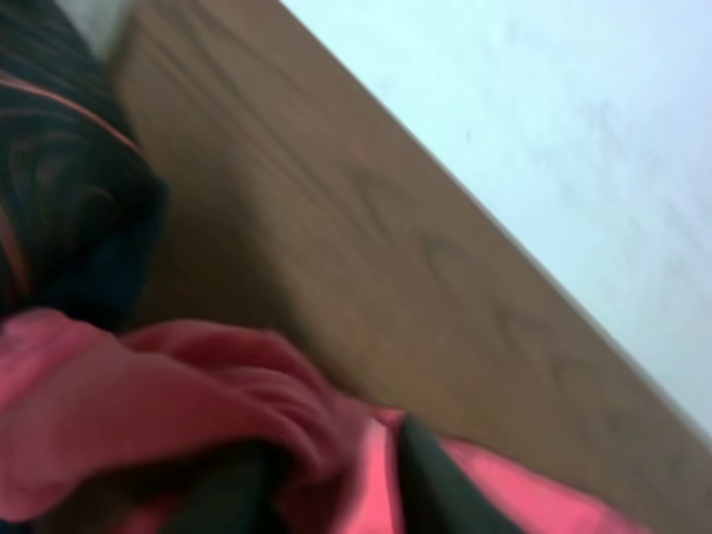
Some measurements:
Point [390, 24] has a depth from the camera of 42 cm.
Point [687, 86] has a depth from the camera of 38 cm.
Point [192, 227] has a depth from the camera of 31 cm.
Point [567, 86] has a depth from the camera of 41 cm.
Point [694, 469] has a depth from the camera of 64 cm.
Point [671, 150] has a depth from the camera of 42 cm.
